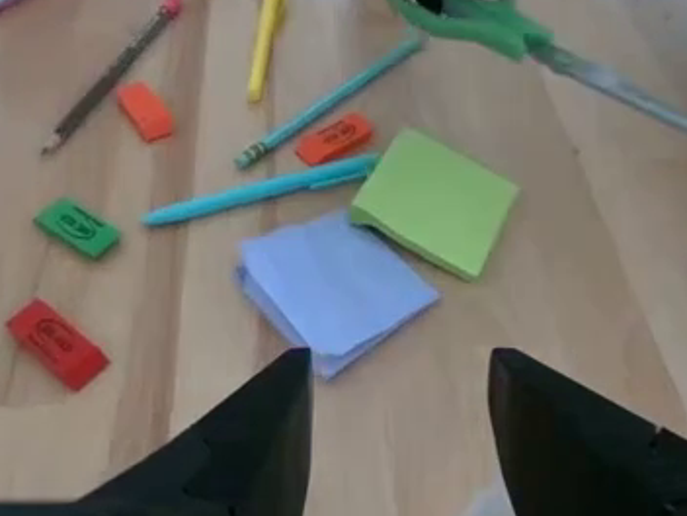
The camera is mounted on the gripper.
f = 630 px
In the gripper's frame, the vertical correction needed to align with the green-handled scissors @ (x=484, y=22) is 5.7 cm up.
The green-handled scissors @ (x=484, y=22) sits 24.1 cm from the gripper's fingertips.
